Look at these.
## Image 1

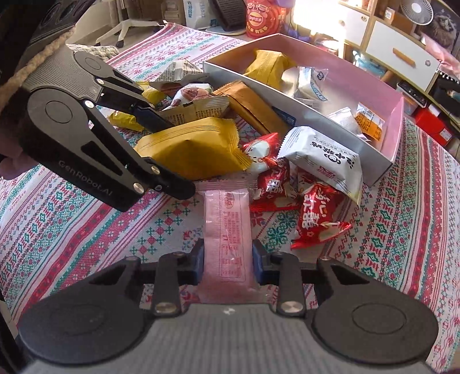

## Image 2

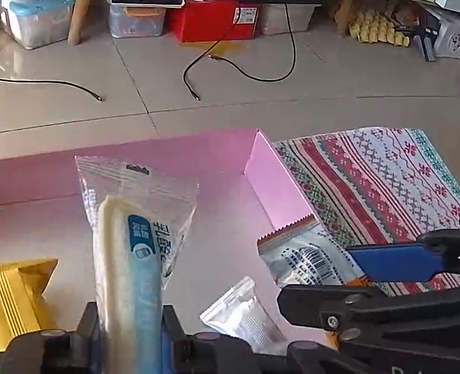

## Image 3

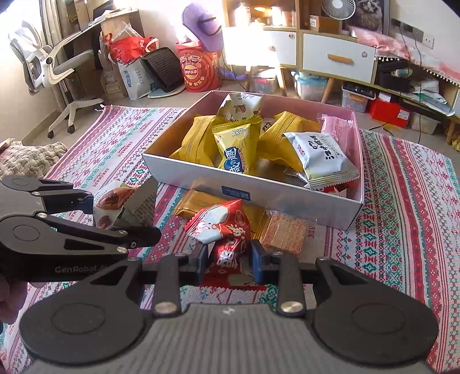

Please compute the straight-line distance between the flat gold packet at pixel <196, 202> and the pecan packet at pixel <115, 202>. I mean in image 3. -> 3.7 inches
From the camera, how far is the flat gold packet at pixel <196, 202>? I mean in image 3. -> 9.1 inches
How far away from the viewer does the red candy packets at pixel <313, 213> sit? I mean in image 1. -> 6.0 inches
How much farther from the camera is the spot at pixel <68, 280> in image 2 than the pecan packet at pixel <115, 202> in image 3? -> 4.2 inches
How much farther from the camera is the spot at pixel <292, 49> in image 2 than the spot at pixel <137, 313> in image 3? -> 48.7 inches
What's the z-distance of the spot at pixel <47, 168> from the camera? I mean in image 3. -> 14.2 inches
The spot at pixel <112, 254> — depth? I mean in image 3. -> 4.2 inches
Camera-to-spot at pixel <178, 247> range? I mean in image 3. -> 8.3 inches
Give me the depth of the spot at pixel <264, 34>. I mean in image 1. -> 40.1 inches
